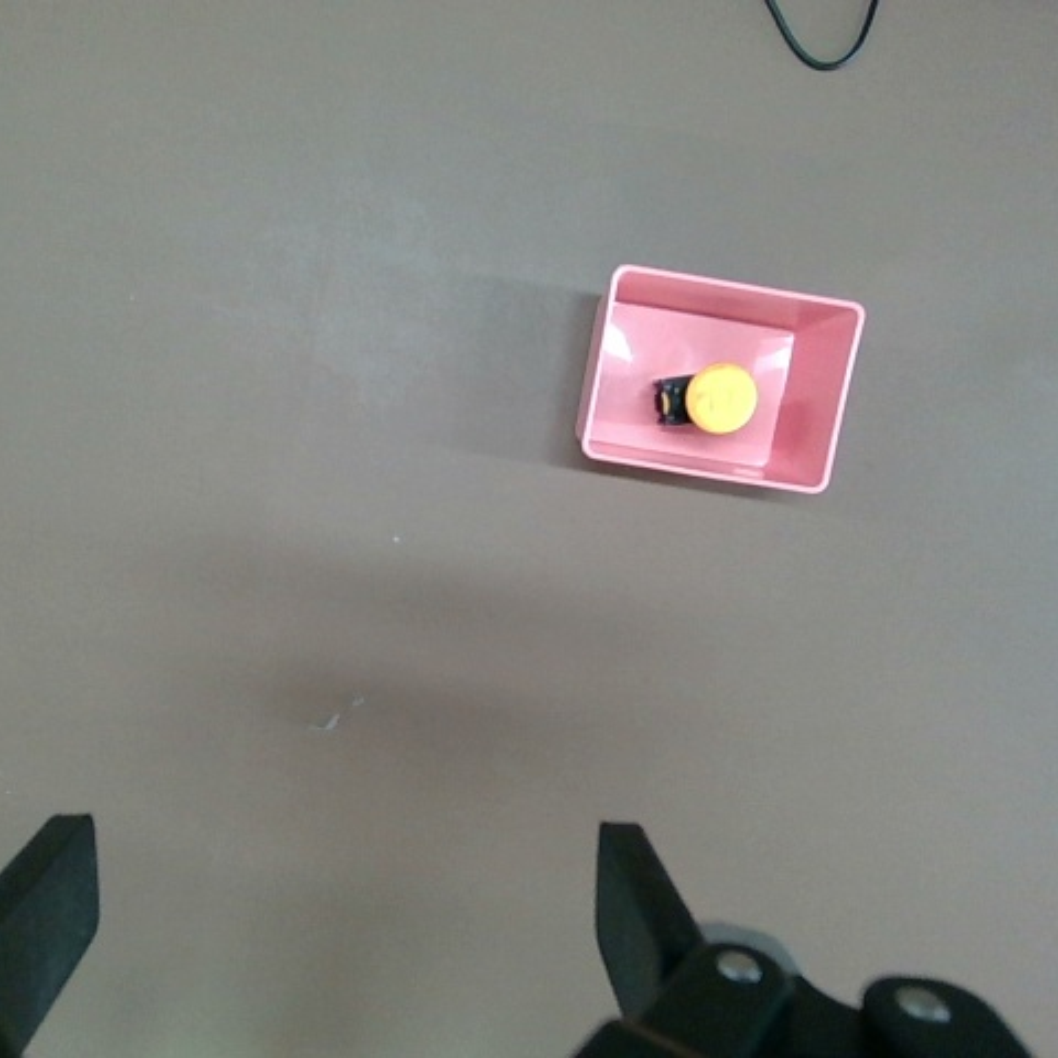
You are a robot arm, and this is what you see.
[request] With the gripper opened to 2 centimetres, will the yellow button fit between the fingers? Write 1 for yes and 0 for no.
[reply] 0
[request] Of the two, the yellow button and the pink box, which is closest to the camera?
[reply] yellow button
